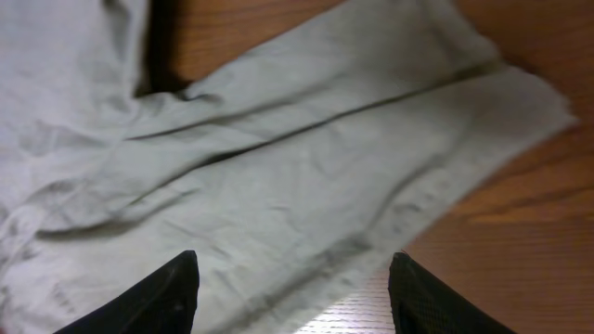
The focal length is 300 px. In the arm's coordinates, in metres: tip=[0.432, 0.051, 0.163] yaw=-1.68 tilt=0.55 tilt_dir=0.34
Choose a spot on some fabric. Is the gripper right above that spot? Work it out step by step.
Fabric: pixel (283, 170)
Spot straight below the gripper: (346, 219)
Error right in the picture: about -0.057 m
Error up in the picture: about 0.042 m
Picture right, in the arm's axes = (cos(yaw), sin(yaw)) = (cos(-1.68), sin(-1.68)) = (-0.109, -0.994)
Picture up, in the arm's axes = (-sin(yaw), cos(yaw)) = (0.994, -0.109)
Move = error right * picture right + error up * picture up = -0.057 * (-0.109, -0.994) + 0.042 * (0.994, -0.109) = (0.048, 0.052) m
Target = tip + move = (0.432, 0.051) + (0.048, 0.052) = (0.480, 0.103) m
Distance to move = sqrt(0.048^2 + 0.052^2) = 0.071 m
Lined up (within 0.02 m)? 0.071 >= 0.02, so no
